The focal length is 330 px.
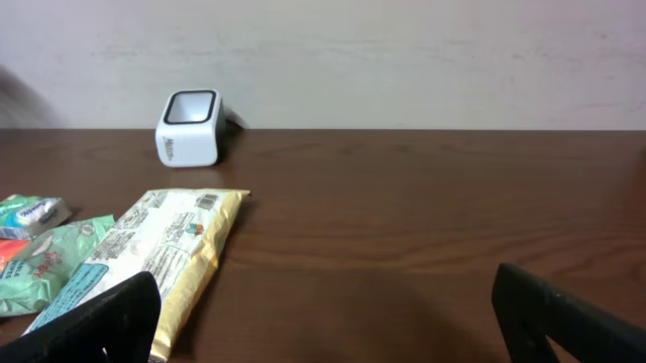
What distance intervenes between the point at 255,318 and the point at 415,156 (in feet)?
1.13

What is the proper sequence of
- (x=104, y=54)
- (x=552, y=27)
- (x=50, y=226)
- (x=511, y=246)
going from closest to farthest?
(x=511, y=246), (x=50, y=226), (x=552, y=27), (x=104, y=54)

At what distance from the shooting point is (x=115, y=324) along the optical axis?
7.4cm

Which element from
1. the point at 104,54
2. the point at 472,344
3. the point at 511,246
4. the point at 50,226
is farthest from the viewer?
the point at 104,54

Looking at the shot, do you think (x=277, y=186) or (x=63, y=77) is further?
(x=63, y=77)

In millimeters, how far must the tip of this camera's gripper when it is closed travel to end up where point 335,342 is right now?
184

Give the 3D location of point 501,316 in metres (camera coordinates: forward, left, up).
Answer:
(0.092, -0.051, -0.039)

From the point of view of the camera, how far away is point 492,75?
0.53m

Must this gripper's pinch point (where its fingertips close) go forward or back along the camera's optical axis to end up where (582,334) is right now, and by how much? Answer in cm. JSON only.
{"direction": "back", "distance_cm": 3.1}

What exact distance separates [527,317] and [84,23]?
69.8cm

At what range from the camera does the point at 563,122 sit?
57.0cm

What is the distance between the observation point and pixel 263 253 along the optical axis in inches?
13.37

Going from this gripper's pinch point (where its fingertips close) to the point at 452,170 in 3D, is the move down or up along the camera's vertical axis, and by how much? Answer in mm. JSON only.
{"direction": "up", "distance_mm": 48}

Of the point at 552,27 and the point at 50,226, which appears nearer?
the point at 50,226

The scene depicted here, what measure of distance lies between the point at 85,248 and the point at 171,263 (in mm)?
107

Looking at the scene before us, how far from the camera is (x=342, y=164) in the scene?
1.626ft

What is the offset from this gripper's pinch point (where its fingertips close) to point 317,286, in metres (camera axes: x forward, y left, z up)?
(0.206, 0.002, -0.063)

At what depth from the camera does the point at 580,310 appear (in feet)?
0.22

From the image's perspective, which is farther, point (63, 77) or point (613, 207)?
point (63, 77)

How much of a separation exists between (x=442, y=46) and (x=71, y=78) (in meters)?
0.65

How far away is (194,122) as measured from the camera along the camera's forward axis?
0.48 metres

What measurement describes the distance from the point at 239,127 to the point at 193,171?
0.16 meters

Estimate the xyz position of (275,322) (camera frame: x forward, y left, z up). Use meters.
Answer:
(0.271, 0.037, -0.118)

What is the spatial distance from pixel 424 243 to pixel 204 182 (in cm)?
30.6

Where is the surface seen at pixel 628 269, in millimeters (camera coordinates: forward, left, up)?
(305, -290, -84)

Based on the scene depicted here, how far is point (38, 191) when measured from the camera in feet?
1.50

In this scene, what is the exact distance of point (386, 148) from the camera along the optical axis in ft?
1.75
